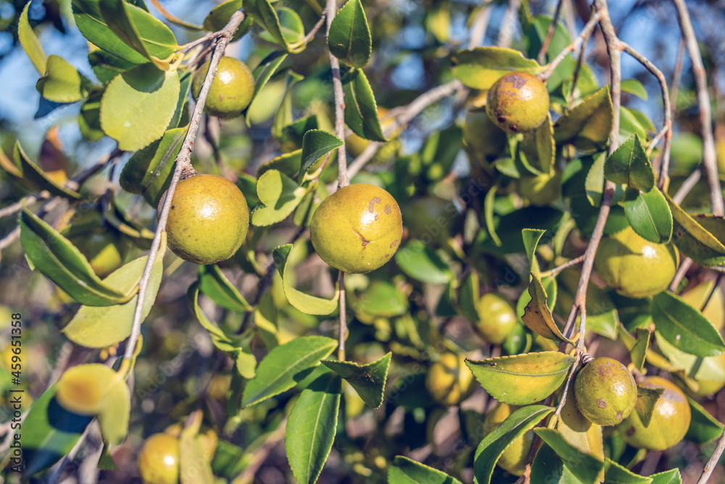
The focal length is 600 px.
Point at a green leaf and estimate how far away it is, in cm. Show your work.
Position in the image: (64, 264)
Edge pixels: (19, 223), (118, 303)
Size in pixels = √((118 - 19)² + (303 - 223)²) = 127 px
Physical size ≈ 4.6 cm
Distance = focal length × physical size / size in pixels = 600 × 4.6 / 127 = 21.7 cm
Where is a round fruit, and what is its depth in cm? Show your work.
Position in the image: (357, 228)
Edge pixels: (317, 252), (397, 204)
Size in pixels = √((397 - 317)² + (252 - 204)²) = 93 px
Physical size ≈ 4.0 cm
Distance = focal length × physical size / size in pixels = 600 × 4.0 / 93 = 25.8 cm
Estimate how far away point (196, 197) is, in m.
0.244
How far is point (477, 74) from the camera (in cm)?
33.3
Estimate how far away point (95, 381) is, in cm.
19.3
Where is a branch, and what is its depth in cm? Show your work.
Position in the image: (175, 178)
Edge pixels: (123, 355), (239, 10)
Size in pixels = √((239 - 123)² + (355 - 10)²) = 364 px
Physical size ≈ 14.9 cm
Distance = focal length × physical size / size in pixels = 600 × 14.9 / 364 = 24.6 cm
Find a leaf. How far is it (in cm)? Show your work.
Position in the image: (522, 376)
Edge pixels: (477, 379), (568, 372)
Size in pixels = √((568 - 477)² + (379 - 372)²) = 91 px
Physical size ≈ 3.9 cm
Distance = focal length × physical size / size in pixels = 600 × 3.9 / 91 = 25.7 cm
